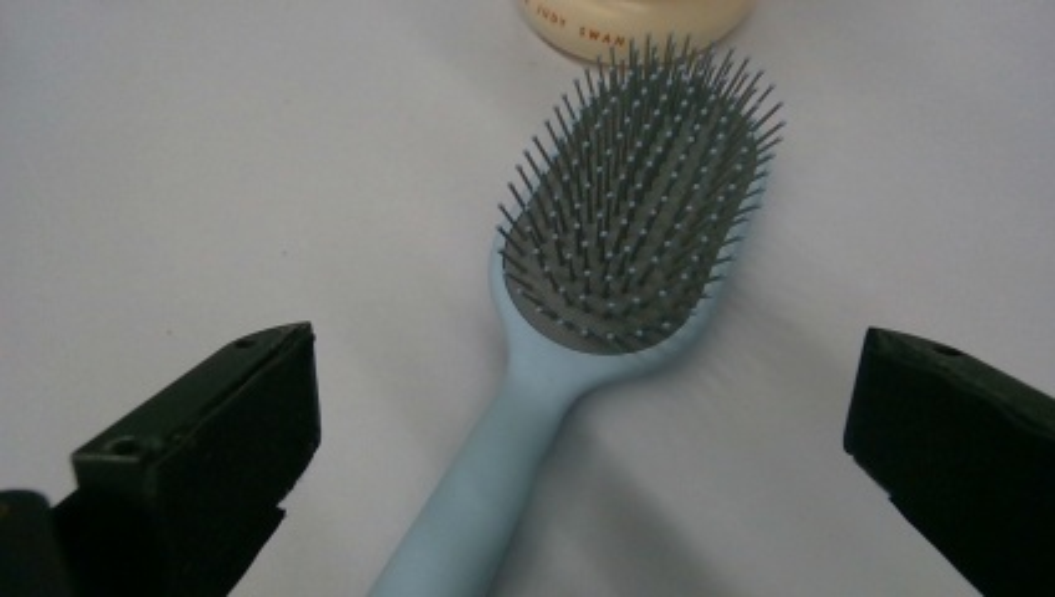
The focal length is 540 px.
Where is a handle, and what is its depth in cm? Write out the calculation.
Position in the image: (449, 553)
Edges: (447, 477), (517, 520)
Size in the image = √((517 − 447)² + (520 − 477)²) = 82 px
True size ≈ 2.1 cm
Depth = focal length × true size / size in the image = 540 × 2.1 / 82 = 13.8 cm
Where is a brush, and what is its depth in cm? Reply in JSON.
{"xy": [635, 190], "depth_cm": 16.5}
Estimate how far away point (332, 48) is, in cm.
23.4
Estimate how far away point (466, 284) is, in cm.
18.6
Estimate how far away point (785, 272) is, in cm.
18.0
